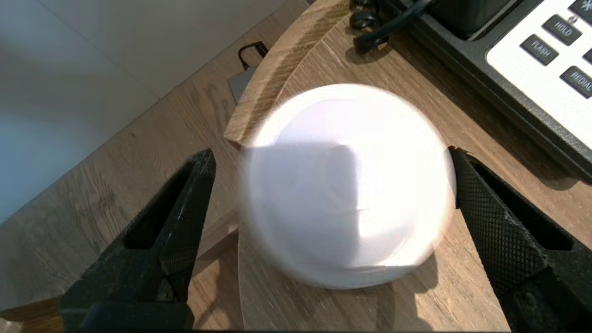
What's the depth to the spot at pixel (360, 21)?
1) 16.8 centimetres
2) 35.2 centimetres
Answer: 1)
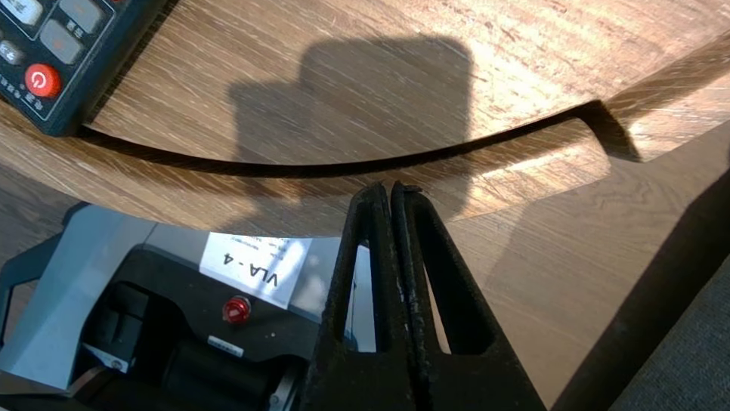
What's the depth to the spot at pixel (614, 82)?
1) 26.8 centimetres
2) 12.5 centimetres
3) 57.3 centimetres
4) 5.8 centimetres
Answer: 2)
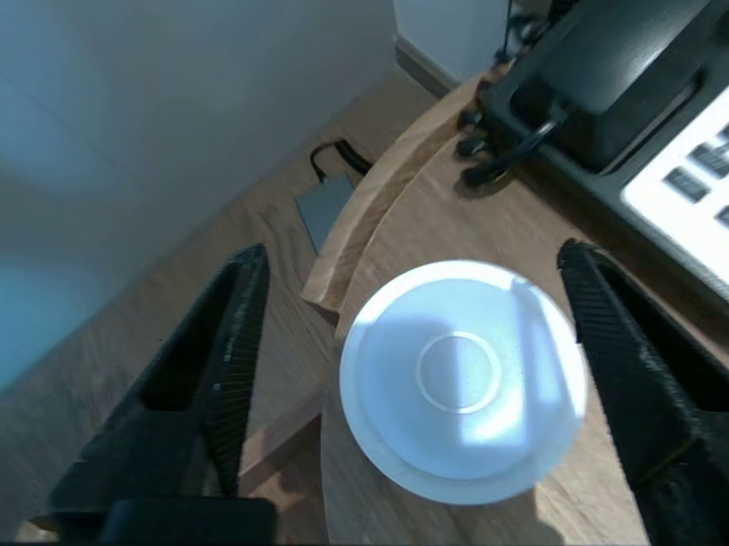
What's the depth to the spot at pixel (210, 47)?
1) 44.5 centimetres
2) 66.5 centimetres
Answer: 2)
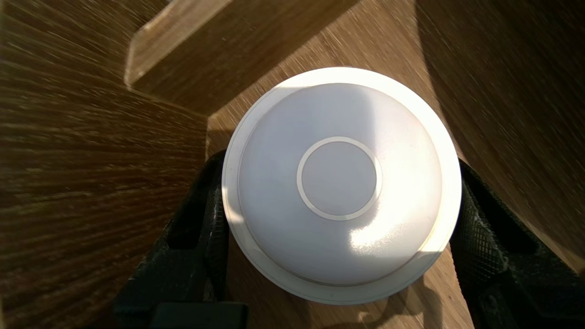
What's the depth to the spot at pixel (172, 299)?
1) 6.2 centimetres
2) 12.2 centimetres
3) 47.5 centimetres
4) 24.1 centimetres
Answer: 1)
